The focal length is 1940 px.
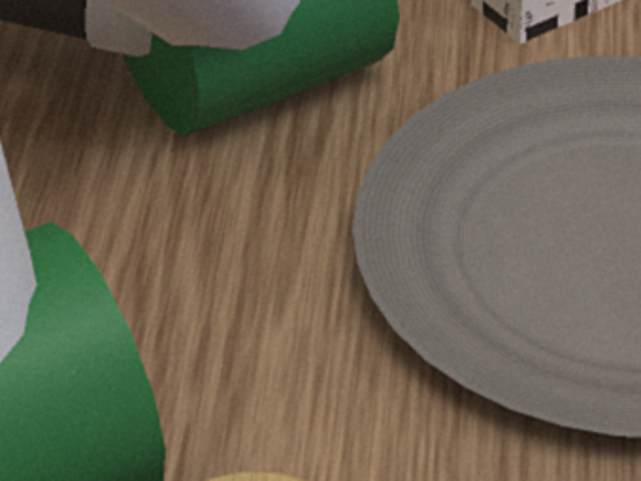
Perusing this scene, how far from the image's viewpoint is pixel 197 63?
86.4cm

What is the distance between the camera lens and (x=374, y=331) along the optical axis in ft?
2.700

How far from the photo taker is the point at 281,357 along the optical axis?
0.813 metres

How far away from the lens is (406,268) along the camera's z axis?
2.729 ft

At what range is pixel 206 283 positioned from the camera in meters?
0.847

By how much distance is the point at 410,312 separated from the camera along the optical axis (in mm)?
809

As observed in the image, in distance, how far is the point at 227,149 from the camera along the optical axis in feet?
2.996

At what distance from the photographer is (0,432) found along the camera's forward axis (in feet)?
1.993
